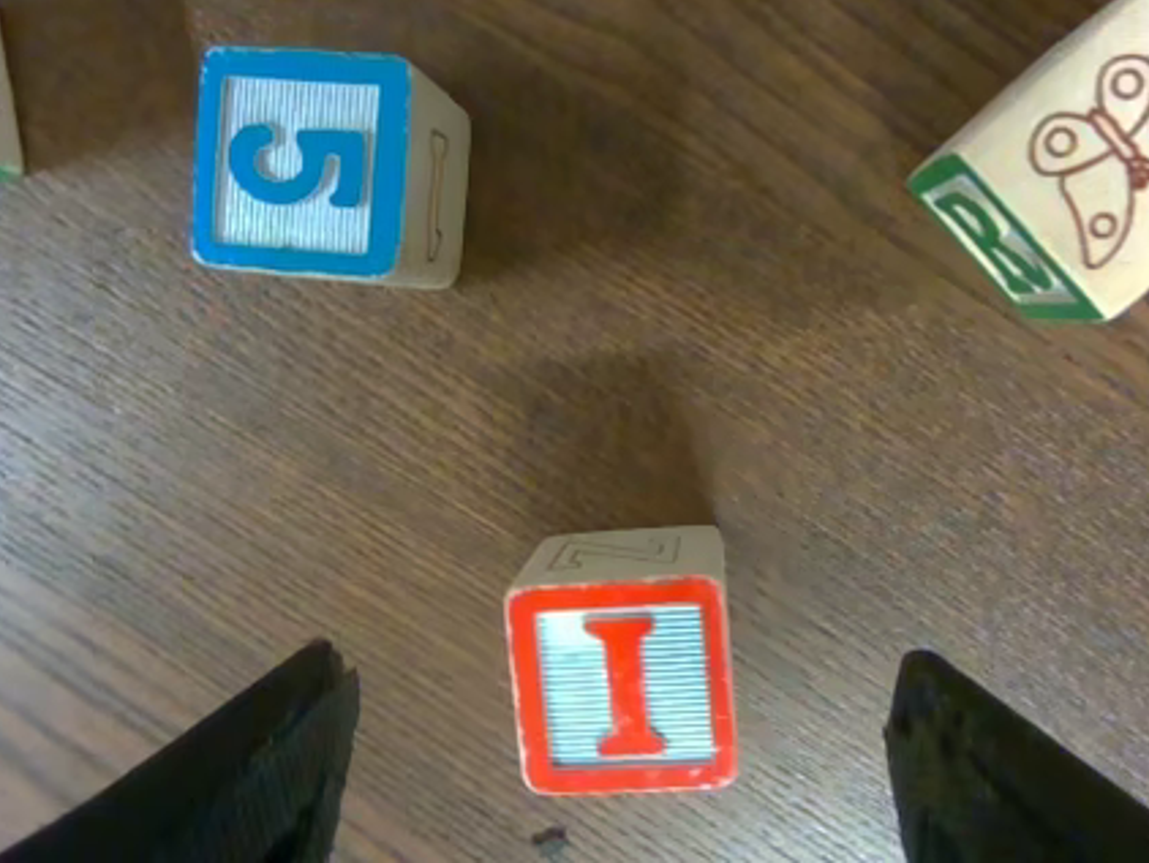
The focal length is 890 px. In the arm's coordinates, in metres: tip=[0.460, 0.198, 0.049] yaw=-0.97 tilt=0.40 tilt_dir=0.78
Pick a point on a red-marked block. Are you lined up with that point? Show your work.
Red-marked block: pixel (619, 657)
Spot straight below the gripper: (628, 627)
Offset right in the picture ~ -0.001 m
Offset up in the picture ~ -0.004 m
Picture right, in the arm's axes = (cos(yaw), sin(yaw)) = (cos(-0.97), sin(-0.97)) = (0.565, -0.825)
Picture up, in the arm's axes = (-sin(yaw), cos(yaw)) = (0.825, 0.565)
Move = offset right * picture right + offset up * picture up = -0.001 * (0.565, -0.825) + (-0.004) * (0.825, 0.565) = (-0.004, -0.001) m
Goal = tip + move = (0.460, 0.198) + (-0.004, -0.001) = (0.456, 0.197) m
Length of the move = sqrt((-0.004)**2 + (-0.001)**2) = 0.004 m
Lined up (within 0.02 m)? 0.004 < 0.02, so yes
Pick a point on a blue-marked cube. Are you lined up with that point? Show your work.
Blue-marked cube: pixel (336, 137)
Spot straight below the gripper: (628, 627)
Offset right in the picture ~ -0.040 m
Offset up in the picture ~ 0.066 m
Picture right, in the arm's axes = (cos(yaw), sin(yaw)) = (cos(-0.97), sin(-0.97)) = (0.565, -0.825)
Picture up, in the arm's axes = (-sin(yaw), cos(yaw)) = (0.825, 0.565)
Move = offset right * picture right + offset up * picture up = -0.040 * (0.565, -0.825) + 0.066 * (0.825, 0.565) = (0.032, 0.070) m
Goal = tip + move = (0.460, 0.198) + (0.032, 0.070) = (0.492, 0.268) m
Length of the move = sqrt(0.032**2 + 0.070**2) = 0.077 m
Lined up (within 0.02 m)? 0.077 >= 0.02, so no
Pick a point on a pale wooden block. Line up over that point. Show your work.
Pale wooden block: pixel (1123, 153)
Spot straight below the gripper: (628, 627)
Offset right in the picture ~ 0.061 m
Offset up in the picture ~ 0.062 m
Picture right, in the arm's axes = (cos(yaw), sin(yaw)) = (cos(-0.97), sin(-0.97)) = (0.565, -0.825)
Picture up, in the arm's axes = (-sin(yaw), cos(yaw)) = (0.825, 0.565)
Move = offset right * picture right + offset up * picture up = 0.061 * (0.565, -0.825) + 0.062 * (0.825, 0.565) = (0.086, -0.015) m
Goal = tip + move = (0.460, 0.198) + (0.086, -0.015) = (0.546, 0.183) m
Length of the move = sqrt(0.086**2 + (-0.015)**2) = 0.087 m
Lined up before the move (within 0.02 m)? 0.087 >= 0.02, so no
